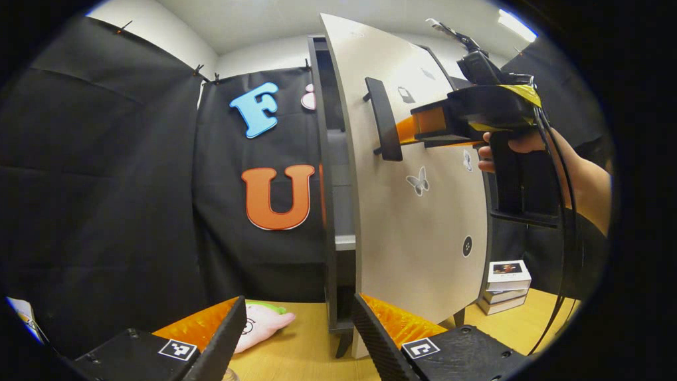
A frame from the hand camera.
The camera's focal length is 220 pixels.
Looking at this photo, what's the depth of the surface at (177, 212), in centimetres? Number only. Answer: 69.1
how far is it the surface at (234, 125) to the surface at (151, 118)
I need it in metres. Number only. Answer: 0.424
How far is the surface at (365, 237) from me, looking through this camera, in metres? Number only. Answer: 0.254
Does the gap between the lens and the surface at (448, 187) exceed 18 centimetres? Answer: yes
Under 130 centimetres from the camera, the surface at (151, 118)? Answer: yes
